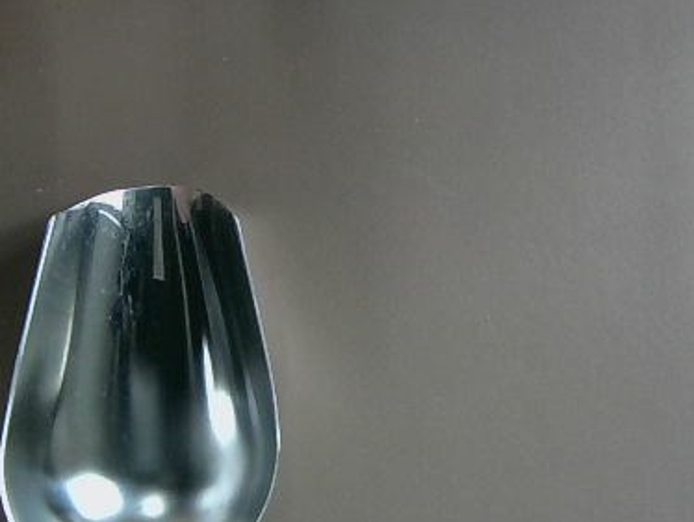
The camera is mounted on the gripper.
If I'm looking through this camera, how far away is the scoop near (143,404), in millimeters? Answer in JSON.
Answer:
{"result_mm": 330}
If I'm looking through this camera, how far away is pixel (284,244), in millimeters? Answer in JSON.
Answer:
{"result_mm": 347}
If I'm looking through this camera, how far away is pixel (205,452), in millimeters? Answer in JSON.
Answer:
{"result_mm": 331}
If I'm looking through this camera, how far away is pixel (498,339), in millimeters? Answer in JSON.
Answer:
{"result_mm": 346}
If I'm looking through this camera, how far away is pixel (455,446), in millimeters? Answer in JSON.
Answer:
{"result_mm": 349}
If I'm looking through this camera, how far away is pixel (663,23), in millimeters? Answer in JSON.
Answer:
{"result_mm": 337}
